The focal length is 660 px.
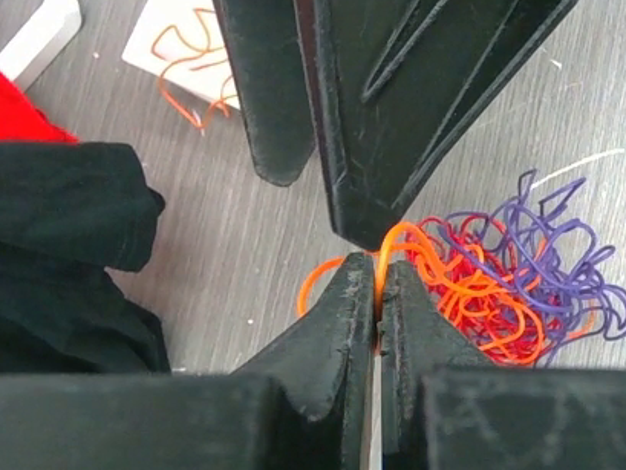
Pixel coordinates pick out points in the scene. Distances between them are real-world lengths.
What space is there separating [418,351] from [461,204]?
35.6cm

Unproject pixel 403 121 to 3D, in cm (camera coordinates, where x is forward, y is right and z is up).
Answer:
(14.8, 2.1, 2.6)

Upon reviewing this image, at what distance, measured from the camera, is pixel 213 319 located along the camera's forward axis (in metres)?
0.499

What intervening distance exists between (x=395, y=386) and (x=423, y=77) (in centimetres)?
8.6

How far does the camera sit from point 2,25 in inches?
24.27

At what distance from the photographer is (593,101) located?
1.337 feet

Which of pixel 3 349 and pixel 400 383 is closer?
pixel 400 383

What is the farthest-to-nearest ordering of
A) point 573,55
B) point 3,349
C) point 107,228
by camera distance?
point 573,55 → point 3,349 → point 107,228

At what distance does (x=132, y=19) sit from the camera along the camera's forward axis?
56.2 cm

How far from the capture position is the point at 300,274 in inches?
18.71

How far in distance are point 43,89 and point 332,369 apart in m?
0.572

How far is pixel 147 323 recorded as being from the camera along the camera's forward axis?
509mm

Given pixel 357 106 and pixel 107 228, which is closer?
pixel 357 106

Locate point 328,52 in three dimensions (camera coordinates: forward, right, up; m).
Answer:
(0.135, 0.003, 0.038)

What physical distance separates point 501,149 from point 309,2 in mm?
323

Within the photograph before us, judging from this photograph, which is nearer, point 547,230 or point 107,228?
point 107,228

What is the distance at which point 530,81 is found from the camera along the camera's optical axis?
42.5cm

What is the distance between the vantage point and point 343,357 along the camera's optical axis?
9.0 centimetres

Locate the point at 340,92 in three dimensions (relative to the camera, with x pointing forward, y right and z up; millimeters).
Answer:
(141, 6, 31)

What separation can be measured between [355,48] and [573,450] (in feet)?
0.388

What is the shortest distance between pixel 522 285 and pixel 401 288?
0.999ft

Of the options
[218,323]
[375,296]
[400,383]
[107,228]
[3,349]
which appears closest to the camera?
[400,383]

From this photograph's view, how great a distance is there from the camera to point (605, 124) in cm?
40.3
